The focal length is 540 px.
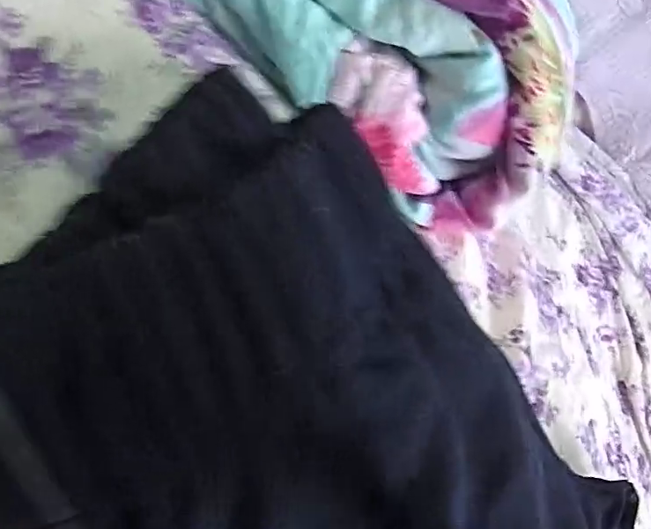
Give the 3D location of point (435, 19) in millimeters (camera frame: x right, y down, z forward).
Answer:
(47, -99, 200)

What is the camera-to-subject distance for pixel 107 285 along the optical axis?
0.279 ft

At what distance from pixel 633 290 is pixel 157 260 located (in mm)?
546

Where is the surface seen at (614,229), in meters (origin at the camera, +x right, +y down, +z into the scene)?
(0.298, -0.046, 0.500)

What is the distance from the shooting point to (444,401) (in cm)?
13.5

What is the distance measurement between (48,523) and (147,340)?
35 mm

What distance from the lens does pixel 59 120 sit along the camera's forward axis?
0.137 metres

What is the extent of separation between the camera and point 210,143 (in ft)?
0.359

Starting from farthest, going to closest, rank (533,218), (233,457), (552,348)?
1. (533,218)
2. (552,348)
3. (233,457)

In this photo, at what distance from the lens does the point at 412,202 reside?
0.787 feet

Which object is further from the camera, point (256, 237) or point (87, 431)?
point (256, 237)

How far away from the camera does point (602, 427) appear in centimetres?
37.4

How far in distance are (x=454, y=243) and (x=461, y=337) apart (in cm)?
11.3

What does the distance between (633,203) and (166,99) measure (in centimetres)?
52.5

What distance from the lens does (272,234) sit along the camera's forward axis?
10.9cm

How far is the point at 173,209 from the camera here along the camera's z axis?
0.099 meters

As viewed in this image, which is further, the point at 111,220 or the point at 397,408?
the point at 397,408

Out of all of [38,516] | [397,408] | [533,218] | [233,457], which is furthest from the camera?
[533,218]

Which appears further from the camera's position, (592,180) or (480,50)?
(592,180)

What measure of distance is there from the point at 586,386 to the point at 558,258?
101 millimetres

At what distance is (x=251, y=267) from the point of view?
104mm

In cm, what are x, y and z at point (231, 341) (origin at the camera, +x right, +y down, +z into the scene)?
(-1.7, 1.4, 9.7)
